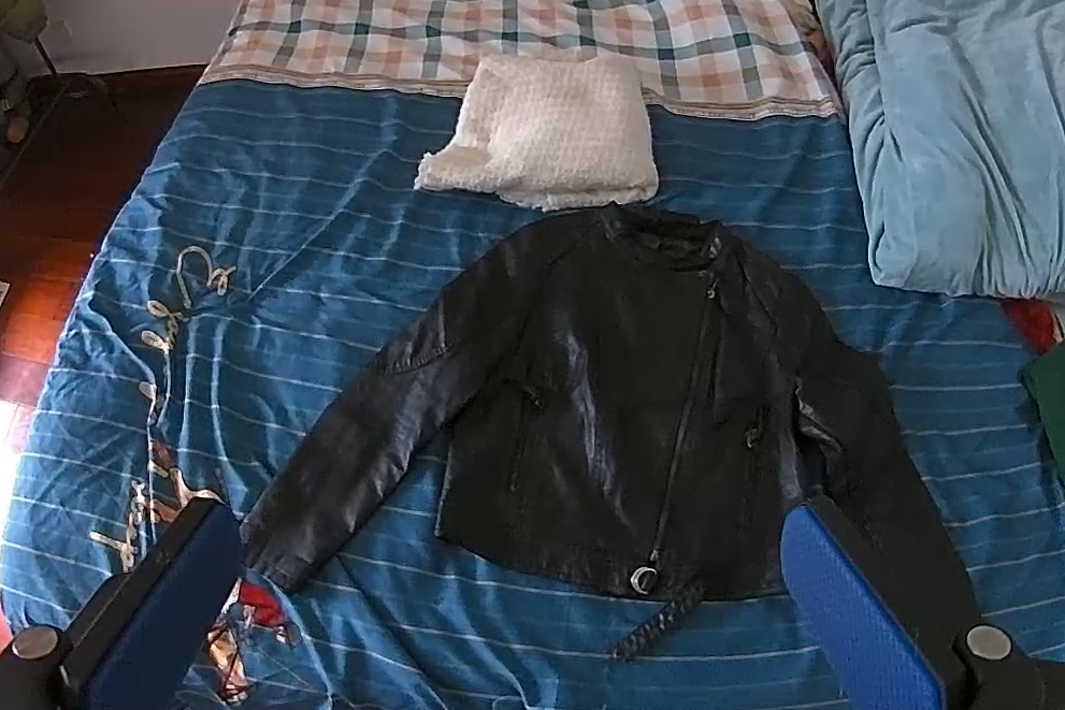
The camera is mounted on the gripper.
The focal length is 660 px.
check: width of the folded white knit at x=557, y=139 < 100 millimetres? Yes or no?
no
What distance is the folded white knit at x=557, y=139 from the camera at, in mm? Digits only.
847
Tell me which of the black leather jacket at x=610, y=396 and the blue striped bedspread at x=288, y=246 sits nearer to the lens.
black leather jacket
